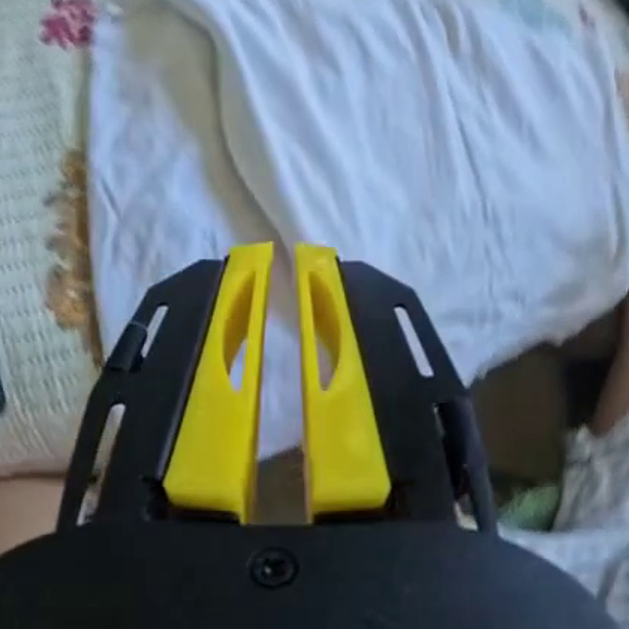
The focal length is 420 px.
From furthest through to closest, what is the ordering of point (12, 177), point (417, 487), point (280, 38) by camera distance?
point (280, 38) > point (12, 177) > point (417, 487)

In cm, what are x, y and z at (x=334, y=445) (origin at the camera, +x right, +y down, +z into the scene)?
(0.4, 2.3, 7.3)

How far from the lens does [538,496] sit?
372 mm

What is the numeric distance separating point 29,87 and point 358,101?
9.78 inches

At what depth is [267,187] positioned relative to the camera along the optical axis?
27.1cm

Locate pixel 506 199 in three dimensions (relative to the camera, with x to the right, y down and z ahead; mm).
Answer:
(179, -99, 355)

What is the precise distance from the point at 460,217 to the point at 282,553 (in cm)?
32.5

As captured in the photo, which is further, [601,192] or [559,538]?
[601,192]

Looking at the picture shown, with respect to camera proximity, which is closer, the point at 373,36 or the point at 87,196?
the point at 87,196

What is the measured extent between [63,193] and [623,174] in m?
0.621

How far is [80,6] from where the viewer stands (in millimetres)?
223

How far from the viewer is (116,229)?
9.21 inches

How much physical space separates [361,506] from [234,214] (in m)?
0.227

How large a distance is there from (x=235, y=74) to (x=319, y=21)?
9.9cm

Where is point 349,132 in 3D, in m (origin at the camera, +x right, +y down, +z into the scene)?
(0.029, -0.137, 0.299)

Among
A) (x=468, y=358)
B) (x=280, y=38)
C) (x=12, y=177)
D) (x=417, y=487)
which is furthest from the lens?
(x=468, y=358)

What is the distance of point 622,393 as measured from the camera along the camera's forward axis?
44.2 centimetres

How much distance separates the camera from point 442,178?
0.328 meters

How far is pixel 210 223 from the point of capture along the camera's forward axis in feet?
0.842

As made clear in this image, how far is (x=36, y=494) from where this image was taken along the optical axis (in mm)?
213

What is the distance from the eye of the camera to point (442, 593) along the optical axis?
0.050 metres

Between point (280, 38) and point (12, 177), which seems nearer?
point (12, 177)

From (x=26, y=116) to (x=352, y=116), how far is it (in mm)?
240
